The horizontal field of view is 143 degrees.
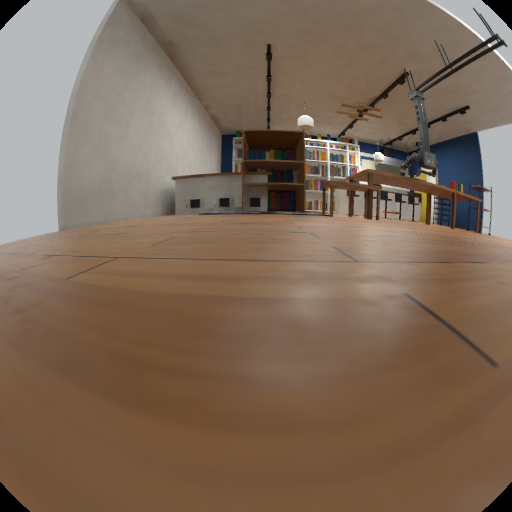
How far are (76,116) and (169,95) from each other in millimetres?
2611

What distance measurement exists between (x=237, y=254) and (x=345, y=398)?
1.037 feet

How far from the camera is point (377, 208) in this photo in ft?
9.055

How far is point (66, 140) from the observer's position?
1.208 metres

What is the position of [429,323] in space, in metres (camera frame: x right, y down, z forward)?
(0.145, 0.056, 0.122)

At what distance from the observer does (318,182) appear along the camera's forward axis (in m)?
7.705

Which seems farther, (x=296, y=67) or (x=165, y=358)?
(x=296, y=67)

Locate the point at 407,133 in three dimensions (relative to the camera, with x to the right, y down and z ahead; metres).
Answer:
(5.663, -4.579, 5.241)

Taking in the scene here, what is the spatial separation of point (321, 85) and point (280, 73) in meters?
1.151

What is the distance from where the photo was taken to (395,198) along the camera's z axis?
587.1cm

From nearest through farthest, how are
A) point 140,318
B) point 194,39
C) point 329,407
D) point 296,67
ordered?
1. point 329,407
2. point 140,318
3. point 194,39
4. point 296,67

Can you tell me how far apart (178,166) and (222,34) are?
3.042 metres

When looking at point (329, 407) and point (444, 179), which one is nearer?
point (329, 407)

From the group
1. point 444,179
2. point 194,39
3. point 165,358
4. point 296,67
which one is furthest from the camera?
point 444,179

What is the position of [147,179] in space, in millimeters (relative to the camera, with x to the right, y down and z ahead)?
(-1825, -1287, 2967)

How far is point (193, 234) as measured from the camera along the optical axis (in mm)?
670

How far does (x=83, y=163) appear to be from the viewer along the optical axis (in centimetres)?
153.8

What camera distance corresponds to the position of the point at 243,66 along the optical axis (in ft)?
10.532

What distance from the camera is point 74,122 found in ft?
4.008

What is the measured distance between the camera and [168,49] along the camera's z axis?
2.280m

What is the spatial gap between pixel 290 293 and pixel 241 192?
345.2 cm

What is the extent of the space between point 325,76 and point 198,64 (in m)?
2.933

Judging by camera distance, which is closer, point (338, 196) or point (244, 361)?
point (244, 361)
